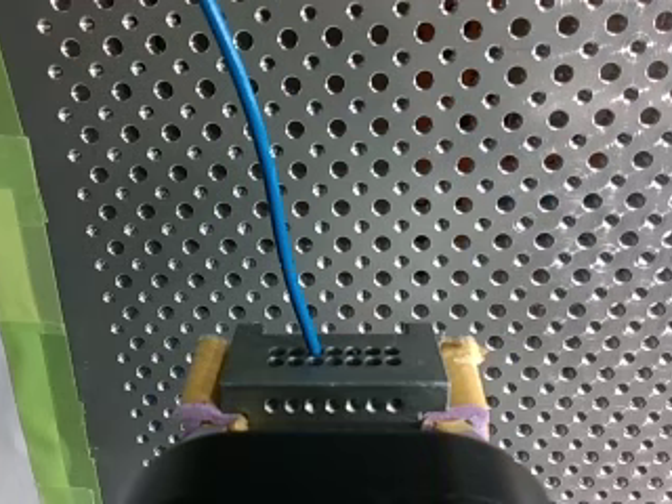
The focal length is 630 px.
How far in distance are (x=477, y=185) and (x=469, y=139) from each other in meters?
0.023

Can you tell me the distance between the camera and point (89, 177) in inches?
12.46

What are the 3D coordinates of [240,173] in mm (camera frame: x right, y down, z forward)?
(-47, -39, 310)

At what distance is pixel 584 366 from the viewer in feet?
1.133

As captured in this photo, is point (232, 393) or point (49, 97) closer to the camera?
point (232, 393)

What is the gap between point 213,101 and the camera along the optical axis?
296 mm

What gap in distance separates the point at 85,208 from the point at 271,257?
9.8 centimetres

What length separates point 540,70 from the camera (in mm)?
282

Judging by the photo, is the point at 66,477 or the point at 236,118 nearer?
the point at 236,118

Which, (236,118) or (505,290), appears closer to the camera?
(236,118)

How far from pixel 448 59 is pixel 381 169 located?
0.191ft

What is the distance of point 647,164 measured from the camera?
29.8 cm

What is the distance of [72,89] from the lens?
0.980 ft

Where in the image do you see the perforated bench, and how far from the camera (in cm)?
(561,211), 30.9 cm

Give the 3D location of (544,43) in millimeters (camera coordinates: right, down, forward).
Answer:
(90, -90, 277)

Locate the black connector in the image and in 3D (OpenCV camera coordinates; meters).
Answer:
[332, 387], at (-0.001, 0.024, 0.113)

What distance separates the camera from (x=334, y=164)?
310mm

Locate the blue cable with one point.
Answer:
(269, 177)

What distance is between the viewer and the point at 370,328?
1.144ft

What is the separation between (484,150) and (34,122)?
0.215 m
